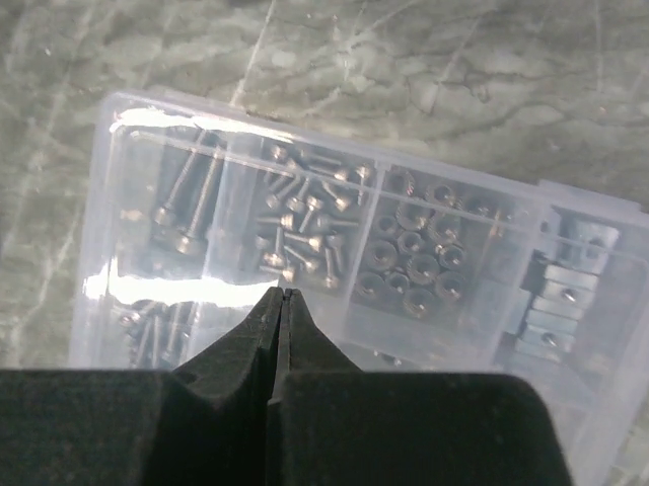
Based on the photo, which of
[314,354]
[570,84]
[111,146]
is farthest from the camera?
[111,146]

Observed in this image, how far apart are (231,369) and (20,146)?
7.54 inches

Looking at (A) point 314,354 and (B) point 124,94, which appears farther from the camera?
(B) point 124,94

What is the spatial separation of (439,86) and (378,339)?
10.9 cm

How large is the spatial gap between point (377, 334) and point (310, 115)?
99 mm

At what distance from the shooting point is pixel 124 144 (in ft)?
0.640

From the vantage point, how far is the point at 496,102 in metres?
0.174

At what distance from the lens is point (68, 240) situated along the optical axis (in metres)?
0.208

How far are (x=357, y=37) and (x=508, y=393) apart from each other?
0.557ft

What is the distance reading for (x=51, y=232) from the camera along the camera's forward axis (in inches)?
8.20

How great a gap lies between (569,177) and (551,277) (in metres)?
0.041

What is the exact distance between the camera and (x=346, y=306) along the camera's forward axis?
19.7cm

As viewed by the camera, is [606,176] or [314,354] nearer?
[314,354]

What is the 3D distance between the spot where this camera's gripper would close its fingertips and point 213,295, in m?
0.067

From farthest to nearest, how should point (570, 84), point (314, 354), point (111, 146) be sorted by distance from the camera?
point (111, 146) → point (570, 84) → point (314, 354)

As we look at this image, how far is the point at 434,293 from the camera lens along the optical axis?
19.1 cm

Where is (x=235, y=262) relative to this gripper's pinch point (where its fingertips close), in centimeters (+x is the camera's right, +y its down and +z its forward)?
(-2.7, -0.9, 5.0)

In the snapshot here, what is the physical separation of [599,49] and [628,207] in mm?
61

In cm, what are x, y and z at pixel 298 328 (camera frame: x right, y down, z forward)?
(-0.6, 2.0, 10.2)

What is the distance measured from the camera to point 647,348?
0.611ft

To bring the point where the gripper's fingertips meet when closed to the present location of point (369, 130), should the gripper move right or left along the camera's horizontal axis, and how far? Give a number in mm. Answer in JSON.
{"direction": "right", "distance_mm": 32}

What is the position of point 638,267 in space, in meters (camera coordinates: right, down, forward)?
(0.124, 0.010, 0.180)

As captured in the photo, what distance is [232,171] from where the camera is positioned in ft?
0.627

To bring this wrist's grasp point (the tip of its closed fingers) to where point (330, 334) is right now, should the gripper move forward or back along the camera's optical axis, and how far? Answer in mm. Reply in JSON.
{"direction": "forward", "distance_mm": 51}

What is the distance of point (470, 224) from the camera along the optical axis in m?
0.184

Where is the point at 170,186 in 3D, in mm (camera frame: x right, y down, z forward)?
(-70, -26, 196)

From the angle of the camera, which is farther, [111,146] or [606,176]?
[111,146]
